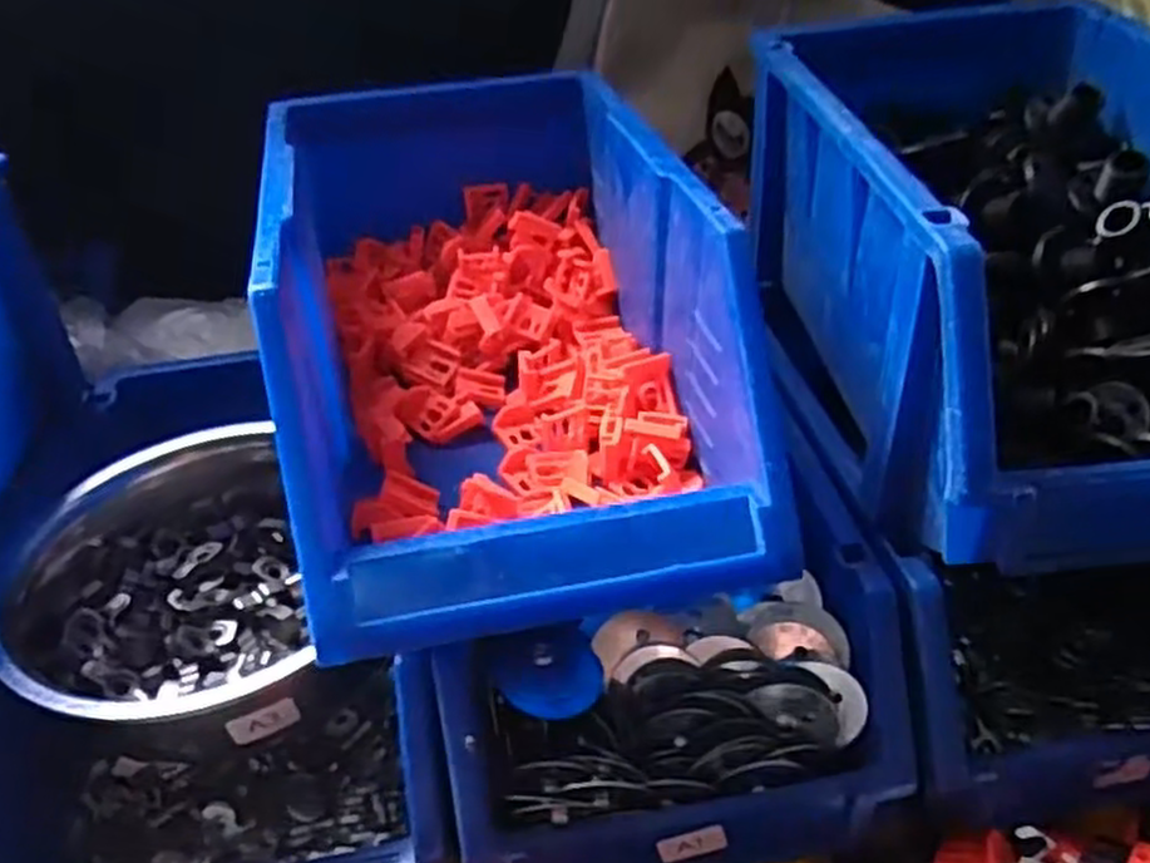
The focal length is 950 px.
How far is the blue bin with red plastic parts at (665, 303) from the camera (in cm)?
47.7
